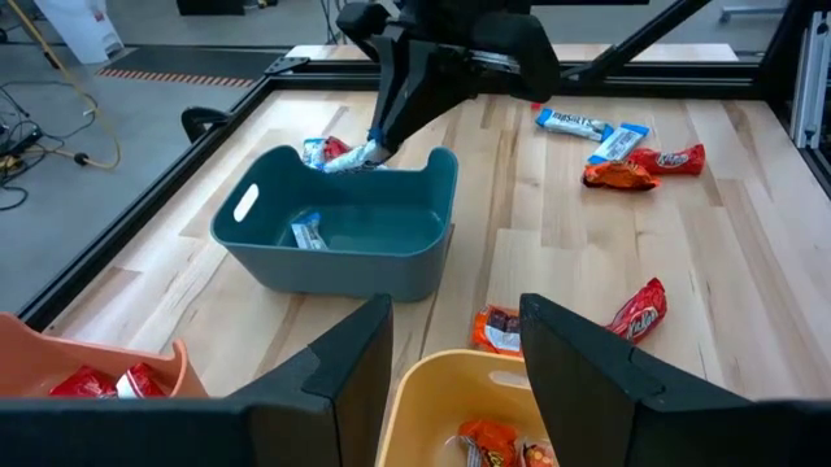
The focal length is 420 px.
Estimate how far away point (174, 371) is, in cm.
29.7
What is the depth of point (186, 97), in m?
2.656
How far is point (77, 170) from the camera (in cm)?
219.3
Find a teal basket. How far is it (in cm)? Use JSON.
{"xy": [384, 208], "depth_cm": 45.1}
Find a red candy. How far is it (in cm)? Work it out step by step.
Location: (642, 313)
Edge pixels: (629, 300), (654, 325)
Span in pixels = sqrt((654 - 629)^2 + (325 - 300)^2) = 35 px
Physical span ≈ 2.6 cm
Depth = focal length * physical span / span in pixels = 420 * 2.6 / 35 = 31.2 cm
